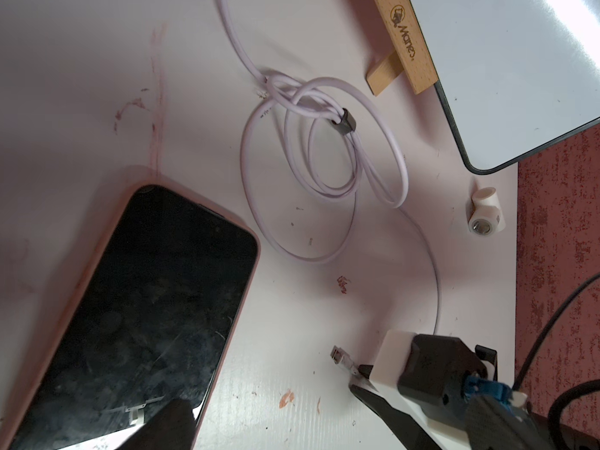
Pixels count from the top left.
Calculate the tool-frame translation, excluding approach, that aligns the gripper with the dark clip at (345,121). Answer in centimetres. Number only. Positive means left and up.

-1.1, 6.7

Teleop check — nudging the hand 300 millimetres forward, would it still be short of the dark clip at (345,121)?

no

